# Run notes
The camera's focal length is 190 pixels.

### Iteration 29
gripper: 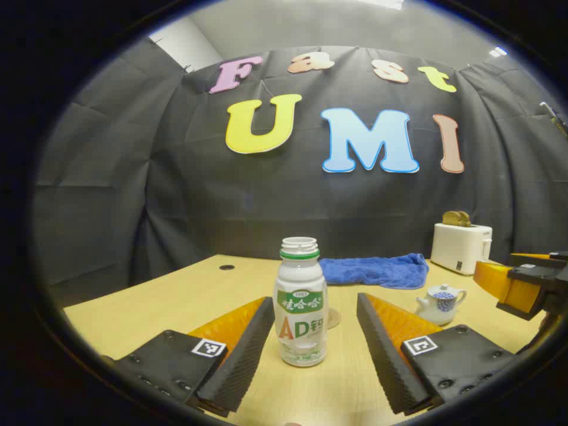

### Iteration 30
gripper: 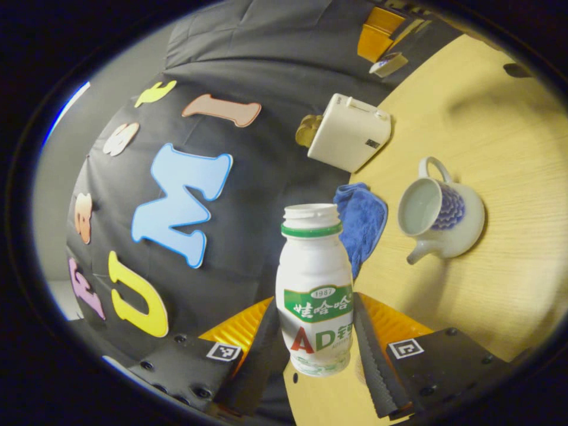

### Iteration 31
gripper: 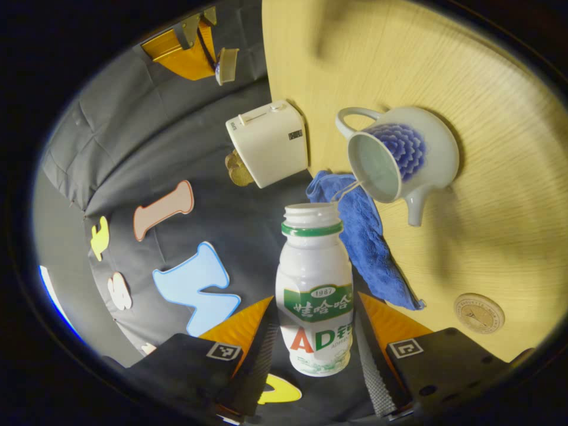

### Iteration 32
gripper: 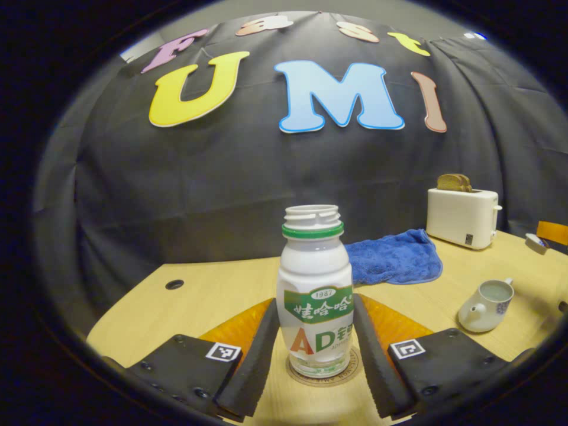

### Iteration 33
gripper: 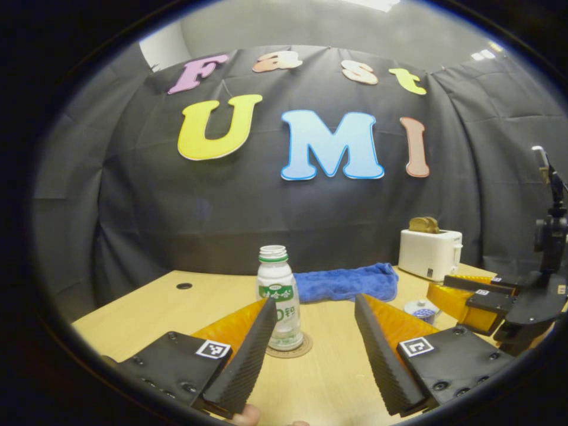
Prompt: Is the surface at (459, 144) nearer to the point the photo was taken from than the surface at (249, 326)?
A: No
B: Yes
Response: A

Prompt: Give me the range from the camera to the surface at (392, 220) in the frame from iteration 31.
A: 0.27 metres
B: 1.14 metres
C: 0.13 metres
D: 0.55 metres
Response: A

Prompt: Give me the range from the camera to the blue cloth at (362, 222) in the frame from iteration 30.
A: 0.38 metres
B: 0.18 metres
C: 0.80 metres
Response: A

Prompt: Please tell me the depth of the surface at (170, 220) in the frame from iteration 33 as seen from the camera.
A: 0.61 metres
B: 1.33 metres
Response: A

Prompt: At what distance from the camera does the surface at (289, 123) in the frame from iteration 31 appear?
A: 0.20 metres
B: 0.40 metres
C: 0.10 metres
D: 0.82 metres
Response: B

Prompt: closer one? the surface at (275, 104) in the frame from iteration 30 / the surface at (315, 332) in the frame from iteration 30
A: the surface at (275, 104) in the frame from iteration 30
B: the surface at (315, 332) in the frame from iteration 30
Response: B

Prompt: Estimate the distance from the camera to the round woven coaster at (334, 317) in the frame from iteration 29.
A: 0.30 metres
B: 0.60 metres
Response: A

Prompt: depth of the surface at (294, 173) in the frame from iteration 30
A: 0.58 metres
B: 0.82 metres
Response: A

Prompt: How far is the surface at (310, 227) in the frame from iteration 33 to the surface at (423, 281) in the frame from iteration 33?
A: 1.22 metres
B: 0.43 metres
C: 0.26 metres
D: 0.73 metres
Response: B

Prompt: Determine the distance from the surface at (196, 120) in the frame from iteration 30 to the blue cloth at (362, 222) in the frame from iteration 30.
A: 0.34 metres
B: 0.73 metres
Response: B

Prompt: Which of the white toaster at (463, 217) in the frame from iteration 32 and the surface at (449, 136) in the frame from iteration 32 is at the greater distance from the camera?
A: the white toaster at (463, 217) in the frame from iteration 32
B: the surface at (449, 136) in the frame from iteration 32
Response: B

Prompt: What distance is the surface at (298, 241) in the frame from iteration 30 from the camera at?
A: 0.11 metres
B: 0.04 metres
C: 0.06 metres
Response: A

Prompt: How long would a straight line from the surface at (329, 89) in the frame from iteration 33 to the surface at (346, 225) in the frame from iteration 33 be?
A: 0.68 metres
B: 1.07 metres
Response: A

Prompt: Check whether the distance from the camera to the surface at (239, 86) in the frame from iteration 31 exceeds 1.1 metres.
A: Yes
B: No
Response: B

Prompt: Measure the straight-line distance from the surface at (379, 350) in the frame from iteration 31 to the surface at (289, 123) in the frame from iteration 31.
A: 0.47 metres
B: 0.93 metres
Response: A

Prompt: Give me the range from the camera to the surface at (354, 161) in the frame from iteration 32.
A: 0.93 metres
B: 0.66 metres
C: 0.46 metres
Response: C

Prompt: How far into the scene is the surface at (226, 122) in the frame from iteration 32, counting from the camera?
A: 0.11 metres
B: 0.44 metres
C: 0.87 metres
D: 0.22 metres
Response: B

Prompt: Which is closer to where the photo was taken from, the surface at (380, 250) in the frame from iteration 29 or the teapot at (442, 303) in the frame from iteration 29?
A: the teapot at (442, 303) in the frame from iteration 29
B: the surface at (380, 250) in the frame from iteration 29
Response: A

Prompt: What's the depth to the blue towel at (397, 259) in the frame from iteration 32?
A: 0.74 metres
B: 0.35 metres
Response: B

